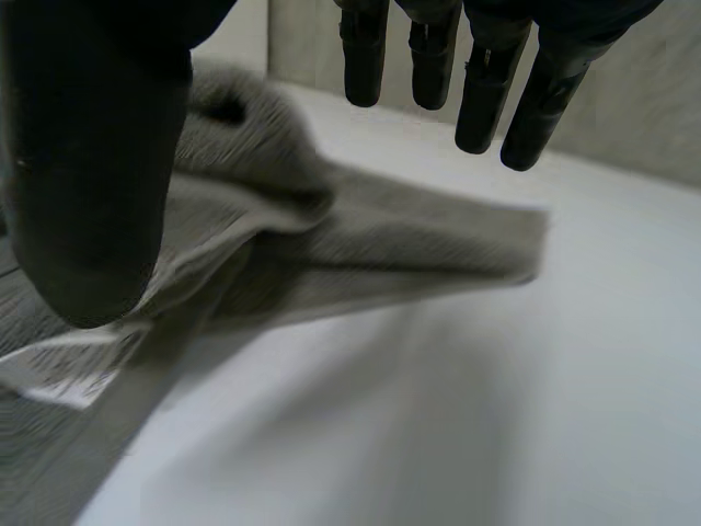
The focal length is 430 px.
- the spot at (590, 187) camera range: 48.2 cm
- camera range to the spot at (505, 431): 17.7 cm
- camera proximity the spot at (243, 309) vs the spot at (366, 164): the spot at (243, 309)
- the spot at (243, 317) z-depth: 22.1 cm
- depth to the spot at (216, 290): 23.0 cm
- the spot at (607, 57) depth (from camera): 54.6 cm
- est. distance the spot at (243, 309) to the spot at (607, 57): 57.8 cm
